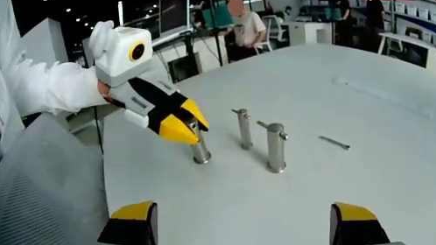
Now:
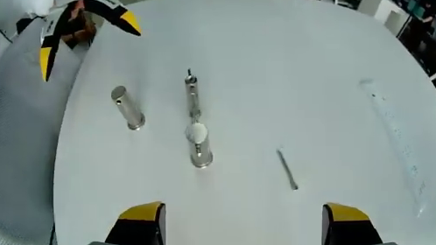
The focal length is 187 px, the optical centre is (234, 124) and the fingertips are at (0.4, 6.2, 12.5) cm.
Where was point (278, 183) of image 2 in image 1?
[335, 151]
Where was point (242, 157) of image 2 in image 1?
[301, 151]
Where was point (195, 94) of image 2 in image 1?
[248, 120]
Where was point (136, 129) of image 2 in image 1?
[204, 162]
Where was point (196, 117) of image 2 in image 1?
[250, 146]
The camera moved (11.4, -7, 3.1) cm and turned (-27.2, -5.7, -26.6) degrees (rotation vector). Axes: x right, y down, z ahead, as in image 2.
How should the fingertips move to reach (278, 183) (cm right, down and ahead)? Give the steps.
Same point in image 1: (335, 151)
Lens distortion: too large to triangulate
Depth ≈ 20.3 cm
Right of the camera ≈ 5.2 cm
Down from the camera ≈ 6.8 cm
From the fingertips = (right, down, depth) - fingertips = (5.2, 6.8, 20.3) - (0.4, 6.2, 12.5) = (4.8, 0.6, 7.8) cm
Is that point where the fingertips would close? no
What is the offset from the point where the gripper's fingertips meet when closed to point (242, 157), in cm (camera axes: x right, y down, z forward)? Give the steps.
Same point in image 1: (301, 151)
Lens distortion: small
Corrected for the turn = (301, 151) rotated by (27.2, 5.7, 26.6) degrees = (324, 96)
Shift in x = 324 - 242 = 82 px
Pixels from centre = 324 - 234 = 90 px
Depth = (focal length × move right - pixels from centre × move ahead) / shift = (187 × 11.4 - 90 × 3.1) / 82 = (2131.8 - 279) / 82 = 1852.8 / 82 = 22.6 cm
Right of the camera = (x - centre x) × depth / focal length = (242 - 234) × 22.6 / 187 = 1.0 cm
Down from the camera = (y - centre y) × depth / focal length = (157 - 124) × 22.6 / 187 = 4.0 cm
From the fingertips = (right, down, depth) - fingertips = (1.0, 4.0, 22.6) - (0.4, 6.2, 12.5) = (0.6, -2.2, 10.1) cm
Is that point where the fingertips would close? no
